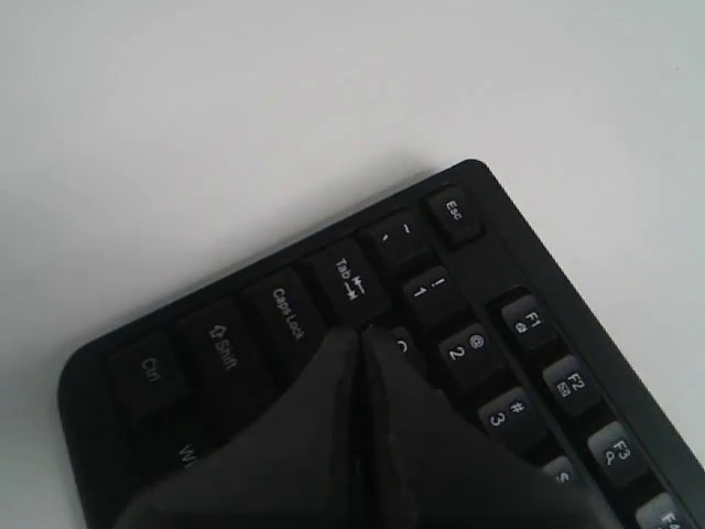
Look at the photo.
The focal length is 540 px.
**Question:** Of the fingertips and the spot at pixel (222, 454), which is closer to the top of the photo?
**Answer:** The fingertips

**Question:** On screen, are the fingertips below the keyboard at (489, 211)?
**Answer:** Yes

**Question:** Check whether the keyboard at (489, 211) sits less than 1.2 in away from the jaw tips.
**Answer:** No

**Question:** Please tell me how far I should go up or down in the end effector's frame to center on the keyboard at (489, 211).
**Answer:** 1.0 in up

